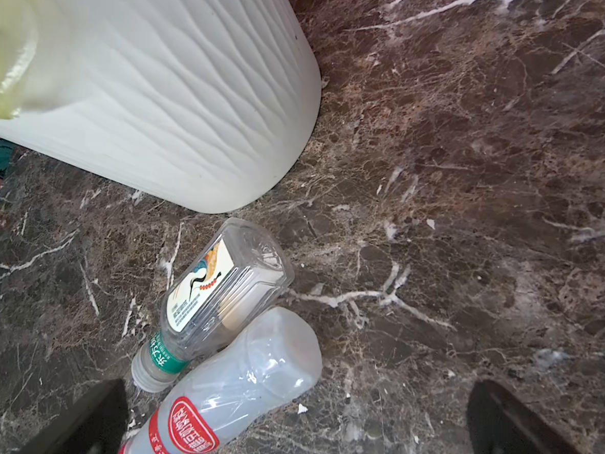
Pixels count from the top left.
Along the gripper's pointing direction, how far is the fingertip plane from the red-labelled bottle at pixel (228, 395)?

Something like 9.1 cm.

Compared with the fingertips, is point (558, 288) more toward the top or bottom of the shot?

Point (558, 288) is nearer the top of the shot than the fingertips.

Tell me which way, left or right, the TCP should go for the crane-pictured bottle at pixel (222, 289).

That's left.

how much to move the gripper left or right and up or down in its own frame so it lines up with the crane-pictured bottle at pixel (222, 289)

It's 5.0 cm to the left and 7.8 cm down in the gripper's frame.

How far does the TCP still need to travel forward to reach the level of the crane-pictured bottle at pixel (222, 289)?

That'd be 13.6 cm.

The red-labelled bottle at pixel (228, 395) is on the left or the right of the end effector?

Left, I think.

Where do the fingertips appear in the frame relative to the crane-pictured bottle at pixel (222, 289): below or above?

The fingertips appear below the crane-pictured bottle at pixel (222, 289) in the frame.

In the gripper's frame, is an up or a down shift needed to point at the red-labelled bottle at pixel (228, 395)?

In the gripper's own frame, pointing straight at the red-labelled bottle at pixel (228, 395) requires the gripper to move down.

